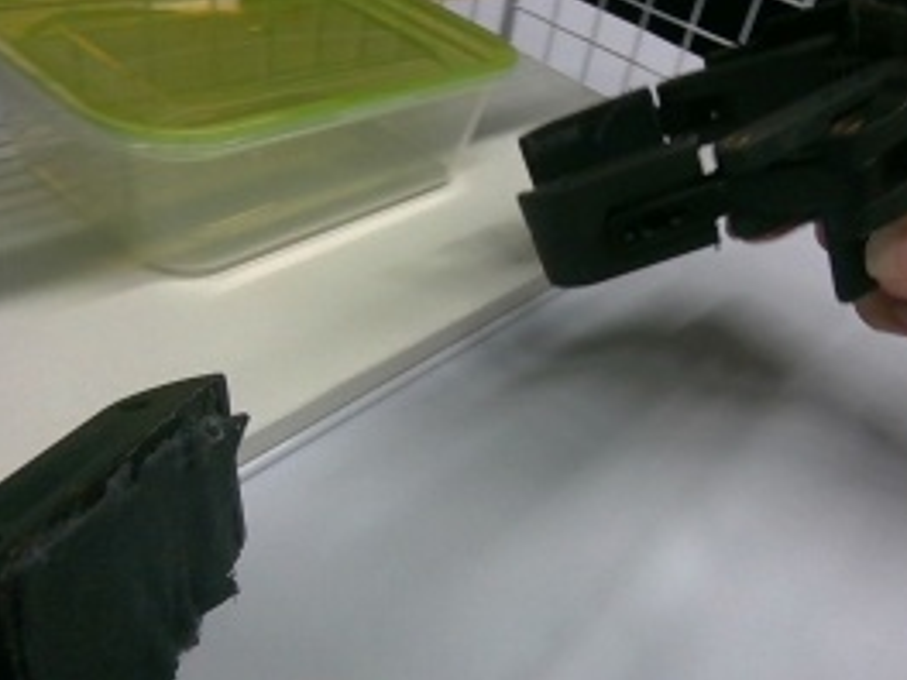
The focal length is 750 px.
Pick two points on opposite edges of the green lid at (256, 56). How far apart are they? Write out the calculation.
True size ≈ 14.5 cm
Edge pixels: (5, 56), (513, 56)
Size in pixels = 513 - 5 = 508 px
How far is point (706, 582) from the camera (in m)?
0.195
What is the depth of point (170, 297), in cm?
20.3
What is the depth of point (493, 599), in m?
0.176
